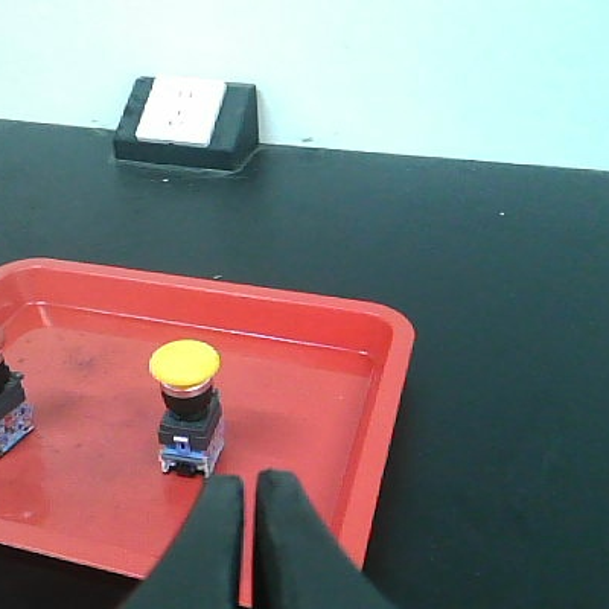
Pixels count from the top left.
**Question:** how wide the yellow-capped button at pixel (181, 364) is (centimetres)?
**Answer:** ~3.8 cm

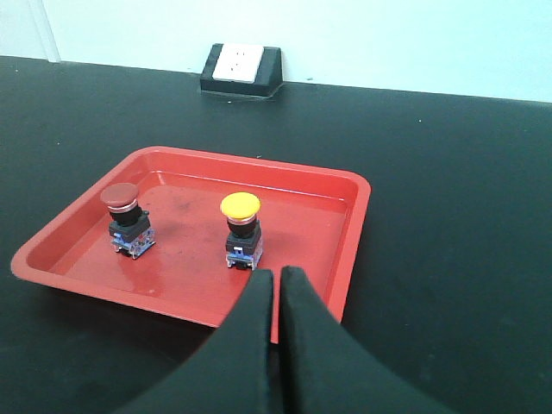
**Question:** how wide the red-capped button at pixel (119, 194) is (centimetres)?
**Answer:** ~3.7 cm

